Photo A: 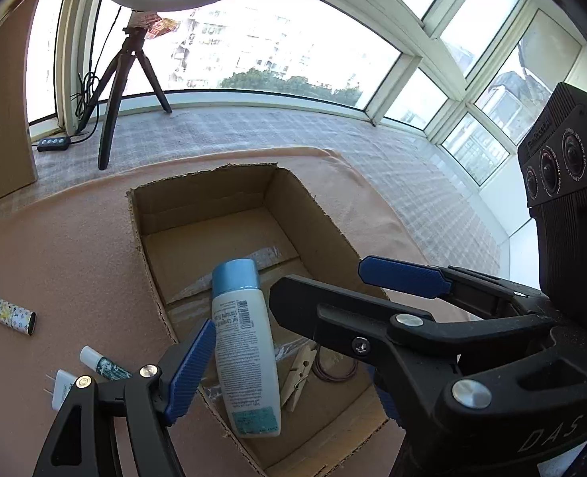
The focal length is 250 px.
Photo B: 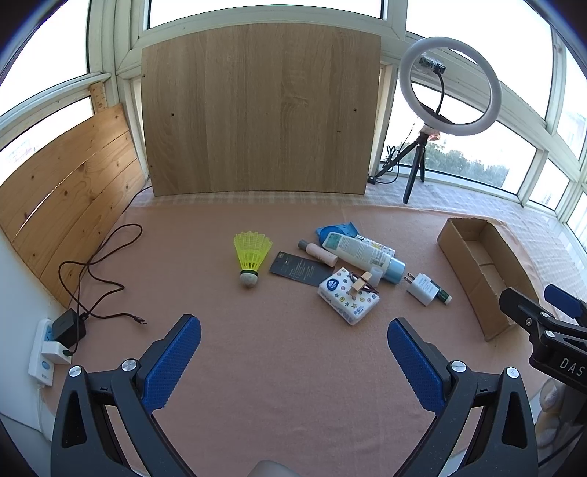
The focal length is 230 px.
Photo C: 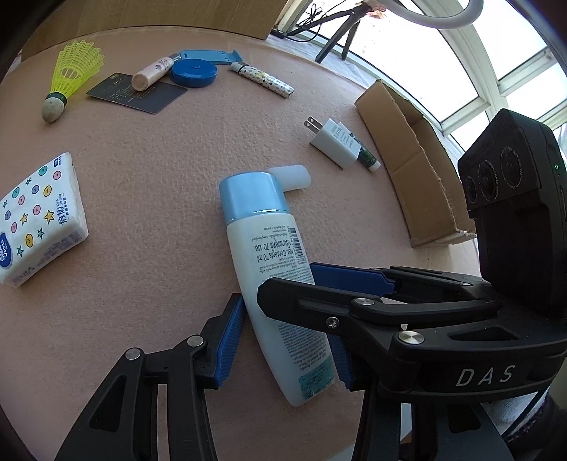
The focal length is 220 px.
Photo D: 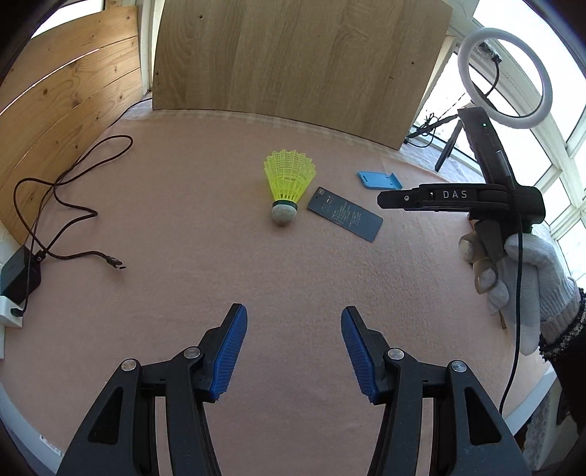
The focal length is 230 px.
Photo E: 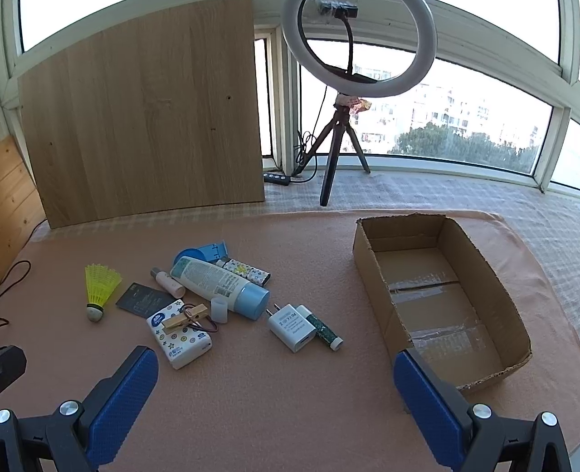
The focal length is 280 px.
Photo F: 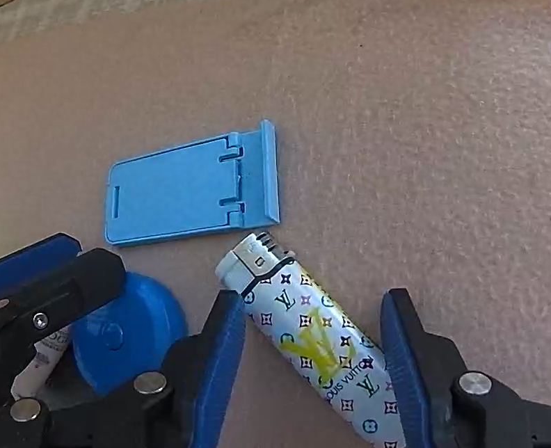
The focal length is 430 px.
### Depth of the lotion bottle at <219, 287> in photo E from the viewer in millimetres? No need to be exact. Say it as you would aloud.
Three hundred forty-two millimetres

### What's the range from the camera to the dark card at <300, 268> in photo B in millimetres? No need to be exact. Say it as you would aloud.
Three hundred seventy millimetres

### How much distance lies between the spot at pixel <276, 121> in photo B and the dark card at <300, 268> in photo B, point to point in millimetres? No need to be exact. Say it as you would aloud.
Three hundred twenty millimetres

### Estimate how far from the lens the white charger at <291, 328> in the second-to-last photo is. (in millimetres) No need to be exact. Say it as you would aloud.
Three hundred four millimetres

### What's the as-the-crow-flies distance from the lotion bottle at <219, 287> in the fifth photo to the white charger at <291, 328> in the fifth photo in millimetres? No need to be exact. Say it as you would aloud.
One hundred seven millimetres

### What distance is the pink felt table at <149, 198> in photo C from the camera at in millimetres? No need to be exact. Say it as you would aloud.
One hundred eighteen millimetres

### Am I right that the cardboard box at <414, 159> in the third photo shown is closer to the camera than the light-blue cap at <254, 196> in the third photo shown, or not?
No

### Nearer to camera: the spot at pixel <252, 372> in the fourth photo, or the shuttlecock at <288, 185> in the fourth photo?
The spot at pixel <252, 372> in the fourth photo

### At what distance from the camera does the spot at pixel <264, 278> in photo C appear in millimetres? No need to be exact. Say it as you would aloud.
One hundred nine millimetres

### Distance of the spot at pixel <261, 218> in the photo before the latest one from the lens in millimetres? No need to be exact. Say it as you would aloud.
Five hundred millimetres

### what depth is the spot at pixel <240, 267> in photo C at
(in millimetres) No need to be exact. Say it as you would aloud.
One hundred thirteen millimetres

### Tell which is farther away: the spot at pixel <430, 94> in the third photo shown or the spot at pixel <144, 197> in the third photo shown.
The spot at pixel <430, 94> in the third photo shown

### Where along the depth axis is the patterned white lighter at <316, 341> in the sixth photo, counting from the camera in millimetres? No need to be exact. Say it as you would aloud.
One hundred twenty-one millimetres

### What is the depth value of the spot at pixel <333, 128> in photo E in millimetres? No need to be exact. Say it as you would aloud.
Five hundred fifteen millimetres

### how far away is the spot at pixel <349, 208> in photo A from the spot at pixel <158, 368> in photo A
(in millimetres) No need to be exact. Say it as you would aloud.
Three hundred fifty-nine millimetres

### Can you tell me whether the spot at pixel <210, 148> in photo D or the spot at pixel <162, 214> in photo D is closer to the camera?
The spot at pixel <162, 214> in photo D

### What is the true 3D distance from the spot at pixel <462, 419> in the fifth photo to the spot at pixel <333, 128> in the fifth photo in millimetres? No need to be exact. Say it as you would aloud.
Five hundred thirty millimetres

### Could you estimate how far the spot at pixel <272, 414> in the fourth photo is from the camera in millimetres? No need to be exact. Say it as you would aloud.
One hundred forty-eight millimetres

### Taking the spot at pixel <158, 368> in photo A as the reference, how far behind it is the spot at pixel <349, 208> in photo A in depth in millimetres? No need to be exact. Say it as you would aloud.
Three hundred nineteen millimetres

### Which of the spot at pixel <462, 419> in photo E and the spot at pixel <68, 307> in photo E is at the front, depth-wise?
The spot at pixel <462, 419> in photo E

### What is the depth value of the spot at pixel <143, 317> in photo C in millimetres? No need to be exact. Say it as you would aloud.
Ninety-six millimetres

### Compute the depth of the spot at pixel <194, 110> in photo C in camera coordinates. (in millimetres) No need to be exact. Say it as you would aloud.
One hundred fifty-four millimetres

